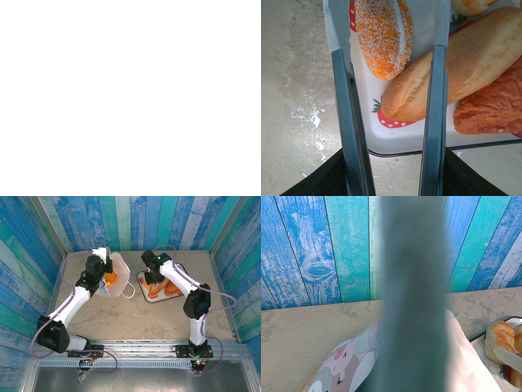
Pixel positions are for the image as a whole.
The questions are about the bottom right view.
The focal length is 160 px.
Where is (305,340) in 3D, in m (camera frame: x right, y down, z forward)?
(-0.223, 0.120, 0.404)

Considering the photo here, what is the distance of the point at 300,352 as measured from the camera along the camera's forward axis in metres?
0.382

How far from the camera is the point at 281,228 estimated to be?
0.358 meters

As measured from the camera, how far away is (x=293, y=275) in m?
0.437

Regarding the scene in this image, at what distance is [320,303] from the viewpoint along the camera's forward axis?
1.698 feet

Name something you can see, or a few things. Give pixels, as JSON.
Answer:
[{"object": "cartoon-animal band", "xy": [348, 359]}]

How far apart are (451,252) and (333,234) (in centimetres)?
34.8

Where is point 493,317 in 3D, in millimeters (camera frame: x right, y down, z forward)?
(331, 75, 516)

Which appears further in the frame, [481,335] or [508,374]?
[481,335]

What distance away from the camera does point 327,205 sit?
0.349 m

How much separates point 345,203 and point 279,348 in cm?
37.8

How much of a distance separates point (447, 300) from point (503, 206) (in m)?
0.311

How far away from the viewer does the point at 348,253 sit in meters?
0.432

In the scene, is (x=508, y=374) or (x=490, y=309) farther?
(x=490, y=309)

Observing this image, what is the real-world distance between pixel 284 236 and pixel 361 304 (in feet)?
0.883

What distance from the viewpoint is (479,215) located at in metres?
0.434

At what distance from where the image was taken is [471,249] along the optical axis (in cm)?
50.3

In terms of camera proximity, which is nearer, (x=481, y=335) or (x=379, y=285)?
(x=481, y=335)
